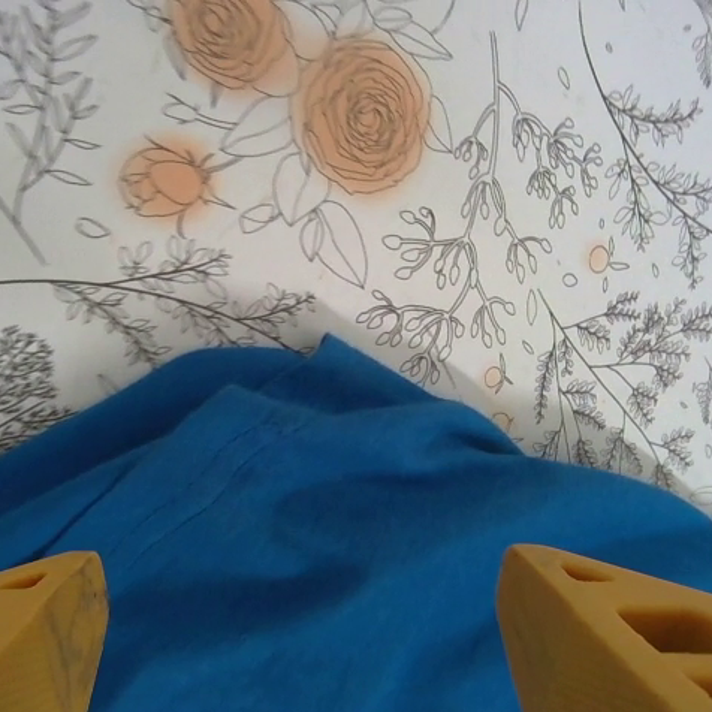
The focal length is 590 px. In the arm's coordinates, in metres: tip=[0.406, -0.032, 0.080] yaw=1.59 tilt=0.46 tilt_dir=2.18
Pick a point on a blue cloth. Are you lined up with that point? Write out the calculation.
Blue cloth: pixel (301, 522)
Where the gripper would land: (226, 480)
Offset right in the image ≈ 0.019 m
Offset up in the image ≈ -0.013 m
Image right, in the arm's axes = (cos(yaw), sin(yaw)) = (cos(1.59), sin(1.59)) = (-0.019, 1.000)
Image up, in the arm's axes = (-sin(yaw), cos(yaw)) = (-1.000, -0.019)
Move = offset right × image right + offset up × image up = 0.019 × (-0.019, 1.000) + (-0.013) × (-1.000, -0.019) = (0.013, 0.019) m
Target = tip + move = (0.406, -0.032) + (0.013, 0.019) = (0.419, -0.013) m
Length of the move = √(0.013² + 0.019²) = 0.023 m
Lined up (within 0.02 m)? 0.023 ≥ 0.02, so no
